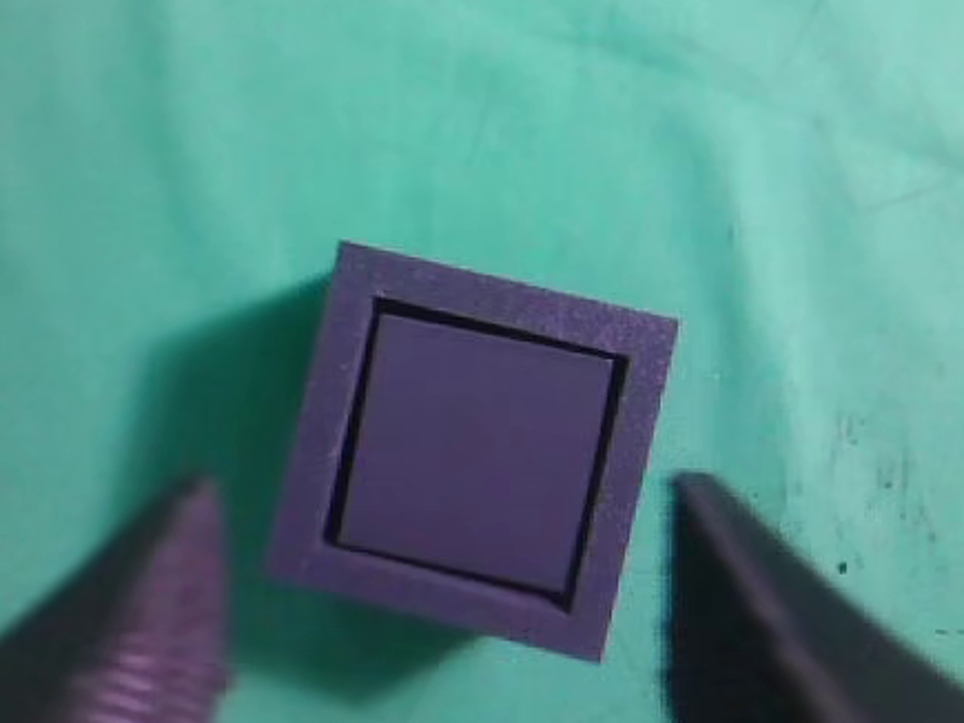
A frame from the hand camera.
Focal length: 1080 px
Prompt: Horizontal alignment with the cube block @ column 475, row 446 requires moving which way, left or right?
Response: I'm going with right.

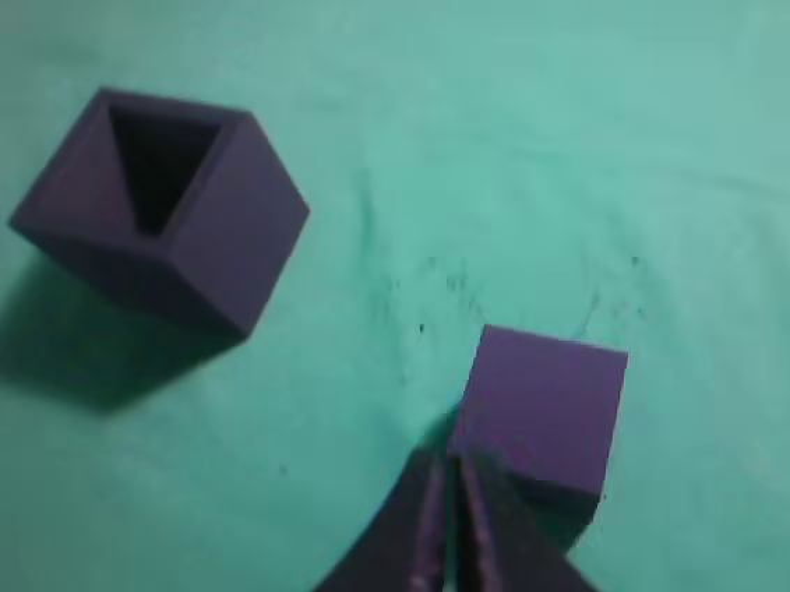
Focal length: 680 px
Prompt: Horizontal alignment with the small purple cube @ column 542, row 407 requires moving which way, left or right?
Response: I'm going with right.

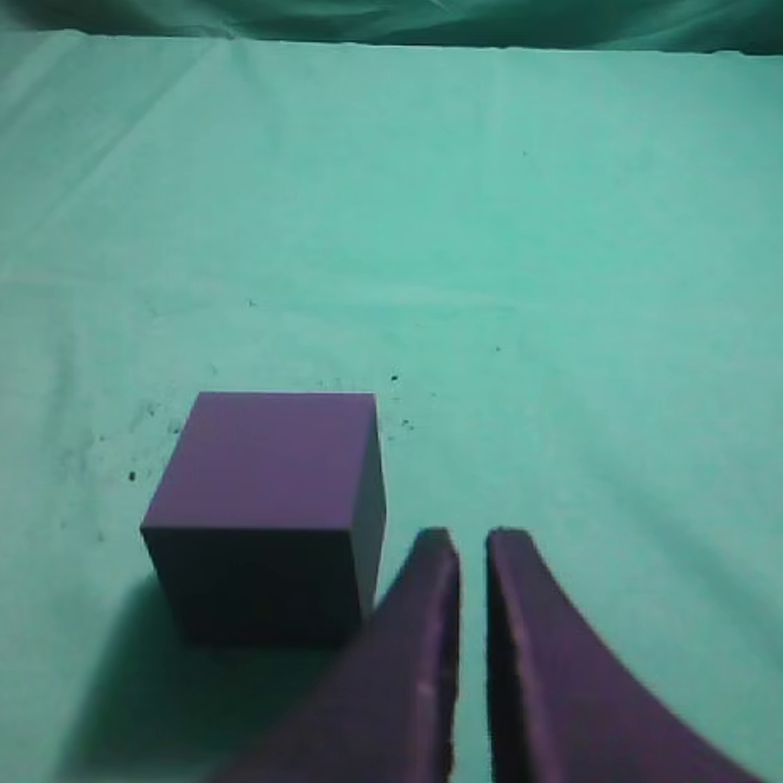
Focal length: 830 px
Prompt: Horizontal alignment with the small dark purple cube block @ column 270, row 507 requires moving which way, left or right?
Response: I'm going with left.

